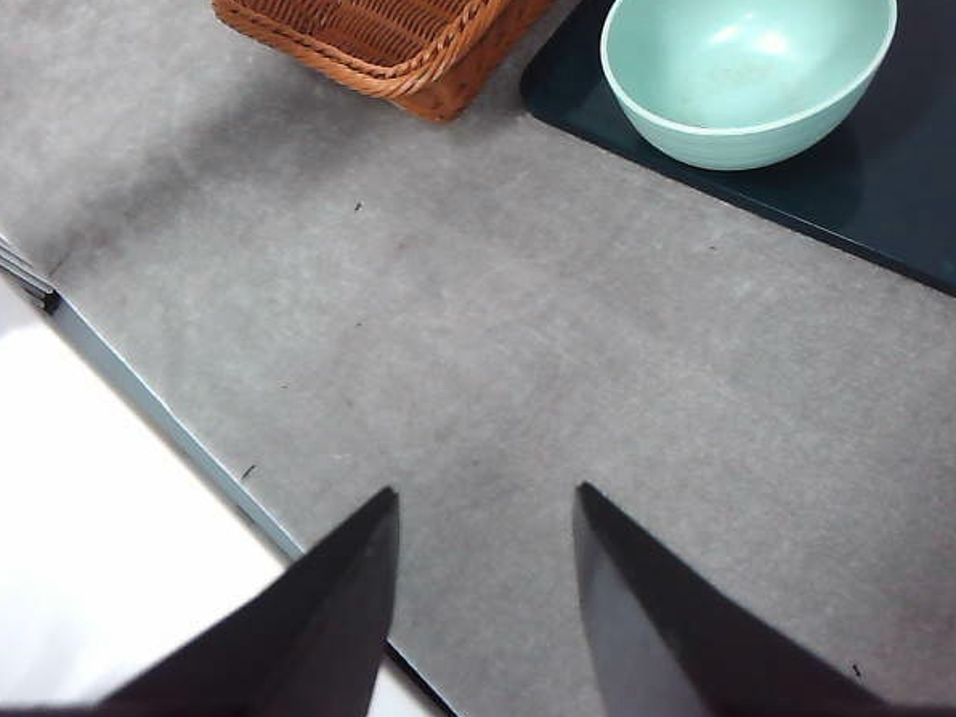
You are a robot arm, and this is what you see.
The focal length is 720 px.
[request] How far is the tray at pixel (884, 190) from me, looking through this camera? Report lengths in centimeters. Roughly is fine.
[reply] 32 centimetres
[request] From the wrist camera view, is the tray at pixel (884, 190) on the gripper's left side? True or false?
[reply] False
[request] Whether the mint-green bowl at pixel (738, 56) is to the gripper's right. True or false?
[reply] True
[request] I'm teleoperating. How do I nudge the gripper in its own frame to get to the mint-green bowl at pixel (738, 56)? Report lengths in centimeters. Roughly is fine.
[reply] Right 13 centimetres, then up 7 centimetres, then forward 29 centimetres
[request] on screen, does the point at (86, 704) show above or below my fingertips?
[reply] Below
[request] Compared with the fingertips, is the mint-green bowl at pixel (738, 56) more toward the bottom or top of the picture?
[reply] Top
